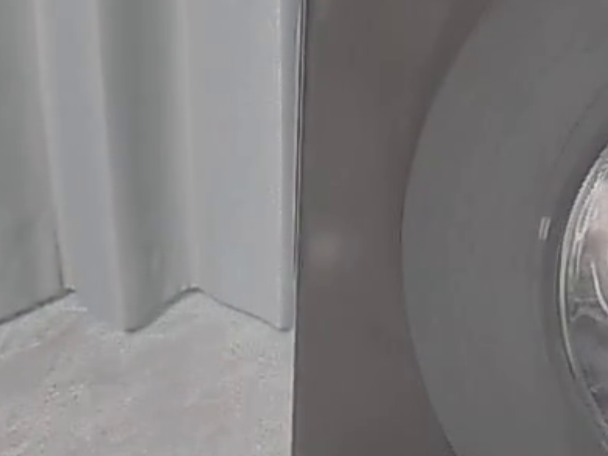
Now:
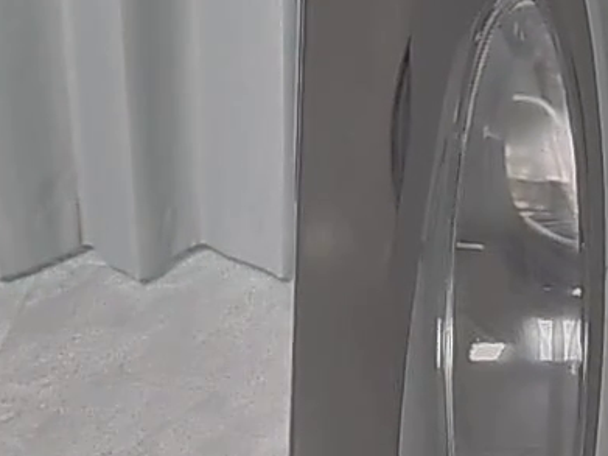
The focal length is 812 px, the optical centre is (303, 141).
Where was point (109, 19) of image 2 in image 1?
[87, 46]
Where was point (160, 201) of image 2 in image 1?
[147, 243]
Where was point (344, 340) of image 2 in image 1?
[352, 448]
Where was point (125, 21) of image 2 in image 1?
[104, 48]
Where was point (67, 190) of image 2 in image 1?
[46, 231]
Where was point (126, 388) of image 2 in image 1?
out of view
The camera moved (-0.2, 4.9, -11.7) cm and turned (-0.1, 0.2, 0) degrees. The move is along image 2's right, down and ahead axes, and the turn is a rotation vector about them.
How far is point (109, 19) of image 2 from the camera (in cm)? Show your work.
In image 1: (87, 46)
Lens distortion: small
With the camera's turn undone = (87, 46) rotated by (0.1, -0.2, 0) degrees = (84, 44)
Parallax in x = 84 − 109 = -25 px
Pixels from centre = 84 − 303 = -219 px
Depth = (focal length × move right − pixels from centre × move ahead) ÷ parallax = (812 × (-0.2) − (-219) × (-11.7)) ÷ (-25) = (-162.4 − 2562.3) ÷ (-25) = -2724.7 ÷ (-25) = 109.0 cm
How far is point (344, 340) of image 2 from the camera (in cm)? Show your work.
In image 1: (352, 448)
Lens distortion: too large to triangulate
Depth by eye ≈ 66.3 cm
